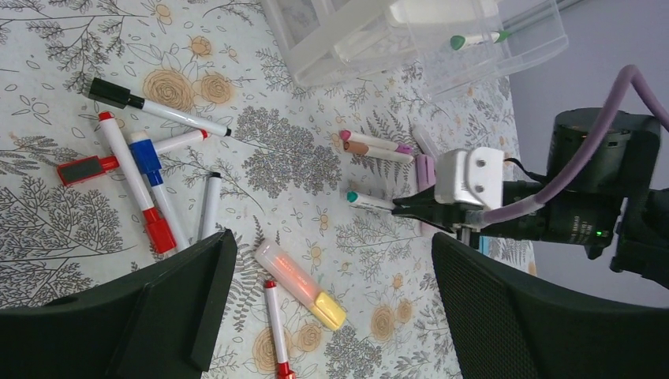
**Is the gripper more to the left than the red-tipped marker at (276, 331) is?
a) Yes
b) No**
b

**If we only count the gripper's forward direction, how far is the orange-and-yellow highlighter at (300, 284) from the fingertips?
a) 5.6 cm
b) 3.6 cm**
a

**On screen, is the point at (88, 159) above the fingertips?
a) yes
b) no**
a

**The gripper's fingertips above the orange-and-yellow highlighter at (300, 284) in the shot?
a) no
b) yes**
b

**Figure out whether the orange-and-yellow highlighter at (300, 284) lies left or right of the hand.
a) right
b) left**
b

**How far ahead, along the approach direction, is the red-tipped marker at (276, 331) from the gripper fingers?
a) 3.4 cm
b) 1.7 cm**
b

